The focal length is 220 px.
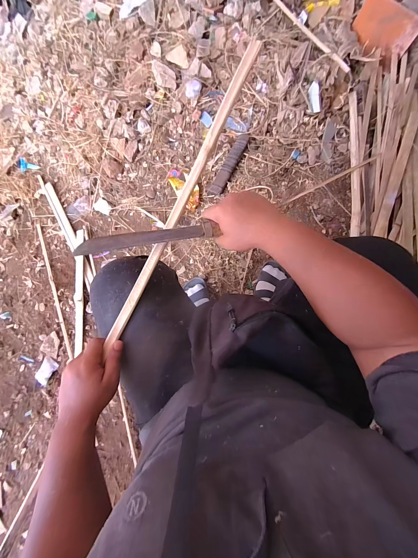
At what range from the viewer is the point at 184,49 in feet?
2.67

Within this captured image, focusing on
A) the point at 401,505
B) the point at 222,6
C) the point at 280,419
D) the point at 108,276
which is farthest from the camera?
the point at 222,6

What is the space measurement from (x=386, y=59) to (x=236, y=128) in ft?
1.61

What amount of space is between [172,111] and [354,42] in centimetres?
63.0

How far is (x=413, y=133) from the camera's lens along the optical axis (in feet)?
2.09

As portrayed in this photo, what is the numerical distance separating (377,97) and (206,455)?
1.02 meters

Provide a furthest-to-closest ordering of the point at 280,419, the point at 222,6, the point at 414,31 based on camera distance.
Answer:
the point at 222,6 > the point at 414,31 > the point at 280,419

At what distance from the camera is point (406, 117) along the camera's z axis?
647 mm

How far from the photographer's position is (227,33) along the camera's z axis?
80.4 centimetres

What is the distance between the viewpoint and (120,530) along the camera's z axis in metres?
0.20

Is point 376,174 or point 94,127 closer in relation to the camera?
point 376,174

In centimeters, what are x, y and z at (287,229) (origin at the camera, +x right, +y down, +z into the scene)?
(11.0, -6.9, 30.7)

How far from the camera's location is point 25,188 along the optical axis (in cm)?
93.9

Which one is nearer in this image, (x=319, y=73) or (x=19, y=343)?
(x=319, y=73)

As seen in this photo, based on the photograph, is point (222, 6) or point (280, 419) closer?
point (280, 419)

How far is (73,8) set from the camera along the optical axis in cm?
92.8

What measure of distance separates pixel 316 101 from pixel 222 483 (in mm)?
1003

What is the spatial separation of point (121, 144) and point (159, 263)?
705mm

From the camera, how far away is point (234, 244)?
35.5cm

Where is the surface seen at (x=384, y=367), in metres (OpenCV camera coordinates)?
(0.198, 0.100, 0.249)

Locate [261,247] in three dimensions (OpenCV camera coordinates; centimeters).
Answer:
(8.0, -4.8, 33.5)

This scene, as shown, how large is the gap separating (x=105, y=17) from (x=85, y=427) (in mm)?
1423

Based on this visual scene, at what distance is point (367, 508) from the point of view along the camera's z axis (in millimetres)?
166
